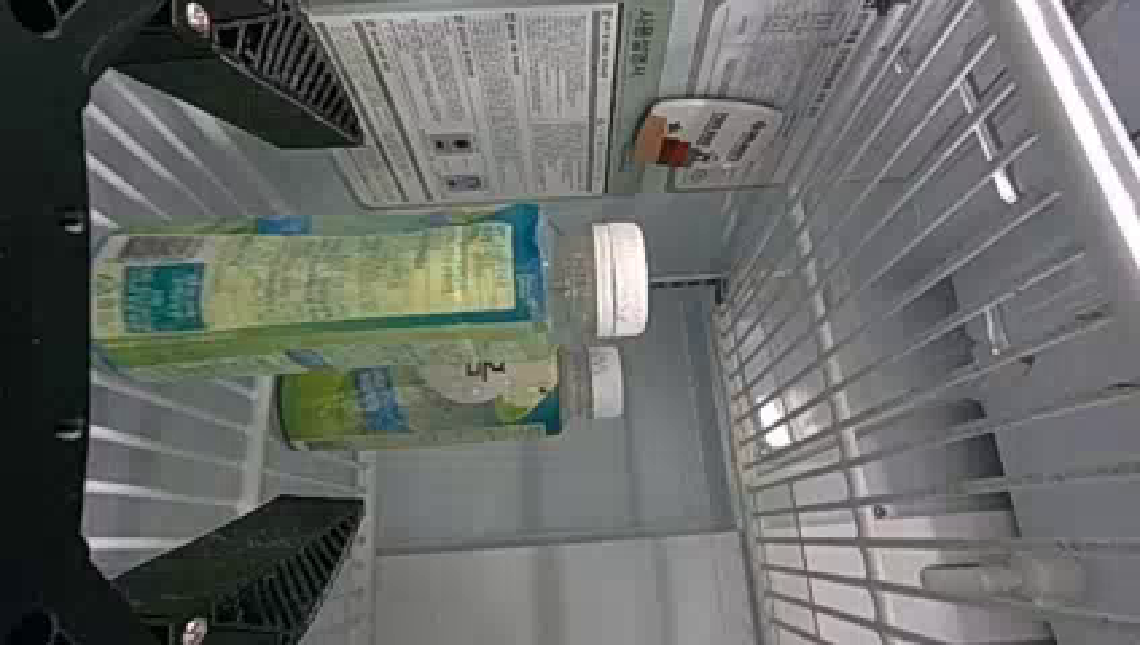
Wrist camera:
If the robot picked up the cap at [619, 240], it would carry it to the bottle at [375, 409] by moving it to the left in the frame.
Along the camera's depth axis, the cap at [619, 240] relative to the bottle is closer.
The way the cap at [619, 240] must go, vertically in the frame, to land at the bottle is down.
